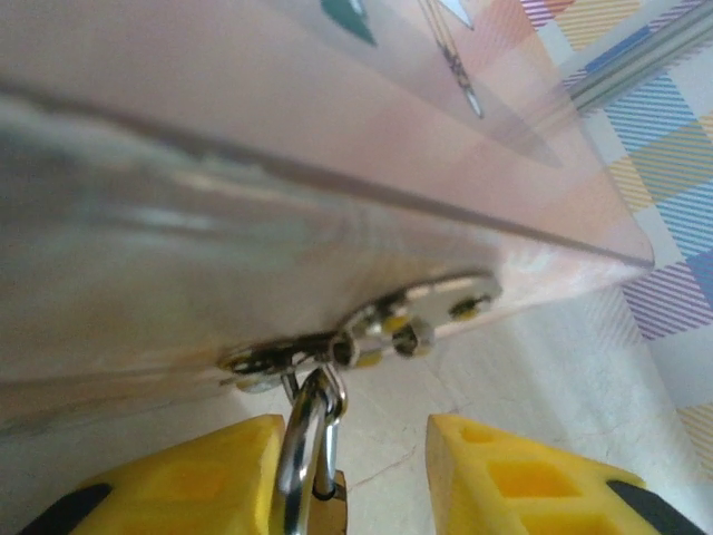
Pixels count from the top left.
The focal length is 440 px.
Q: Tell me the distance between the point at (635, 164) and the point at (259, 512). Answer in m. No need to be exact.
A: 0.74
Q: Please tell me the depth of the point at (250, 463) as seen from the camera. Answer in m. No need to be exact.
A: 0.07
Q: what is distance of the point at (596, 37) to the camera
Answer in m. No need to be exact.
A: 0.61
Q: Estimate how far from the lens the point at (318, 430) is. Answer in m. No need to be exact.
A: 0.08
